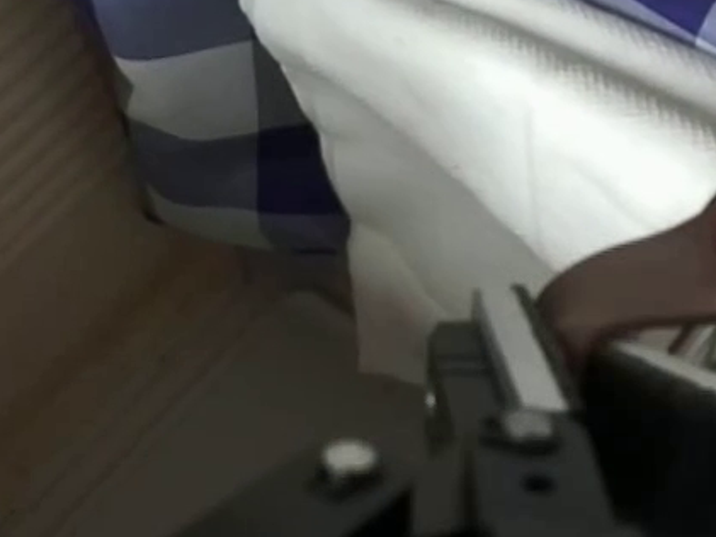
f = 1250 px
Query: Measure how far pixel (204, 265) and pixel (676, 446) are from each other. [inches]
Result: I'd say 14.5 in.
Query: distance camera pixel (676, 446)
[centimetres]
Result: Maybe 13.2 cm.
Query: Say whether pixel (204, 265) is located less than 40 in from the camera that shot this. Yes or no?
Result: yes
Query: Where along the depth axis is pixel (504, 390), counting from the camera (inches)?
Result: The depth is 5.8 in.
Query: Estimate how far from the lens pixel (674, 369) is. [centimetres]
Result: Around 14.3 cm.
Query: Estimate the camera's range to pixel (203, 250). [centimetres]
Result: That's 48.6 cm.
